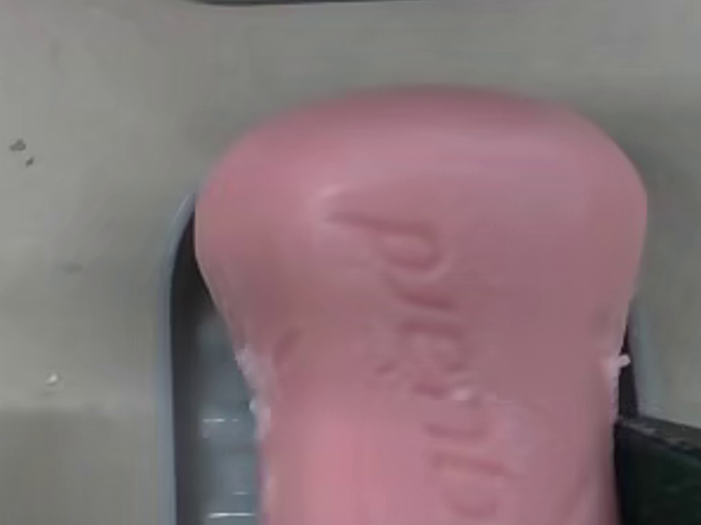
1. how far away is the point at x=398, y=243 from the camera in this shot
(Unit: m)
0.085 m, roughly.
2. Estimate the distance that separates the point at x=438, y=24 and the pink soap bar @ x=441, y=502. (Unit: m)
Somewhere around 0.072 m.
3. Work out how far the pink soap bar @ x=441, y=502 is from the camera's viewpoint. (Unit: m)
That's 0.079 m.
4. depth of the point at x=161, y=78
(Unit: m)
Approximately 0.124 m.
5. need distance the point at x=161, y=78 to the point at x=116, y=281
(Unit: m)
Straight line: 0.029 m.
